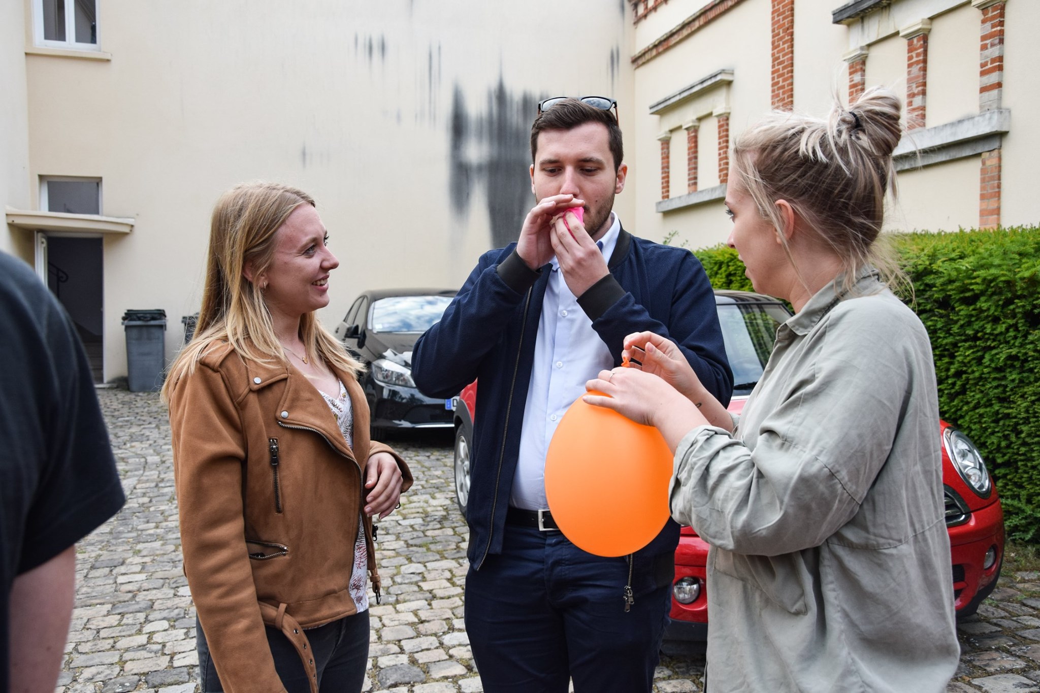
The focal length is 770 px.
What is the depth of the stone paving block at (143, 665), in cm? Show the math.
Endpoints: (122, 669), (169, 660)
Physical size ≈ 24.1 cm
Size in pixels = √((169 − 122)² + (669 − 660)²) = 48 px
Distance from the camera = focal length × physical size ÷ size in pixels = 770 × 24.1 ÷ 48 = 386.6 cm
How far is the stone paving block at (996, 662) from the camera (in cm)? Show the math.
Endpoints: (966, 656), (1026, 664)
Physical size ≈ 29.1 cm
Size in pixels = √((1026 − 966)² + (664 − 656)²) = 61 px
Distance from the camera = focal length × physical size ÷ size in pixels = 770 × 29.1 ÷ 61 = 367.3 cm
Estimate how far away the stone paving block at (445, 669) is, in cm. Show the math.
Endpoints: (428, 672), (465, 667)
Physical size ≈ 18.3 cm
Size in pixels = √((465 − 428)² + (672 − 667)²) = 37 px
Distance from the camera = focal length × physical size ÷ size in pixels = 770 × 18.3 ÷ 37 = 380.8 cm
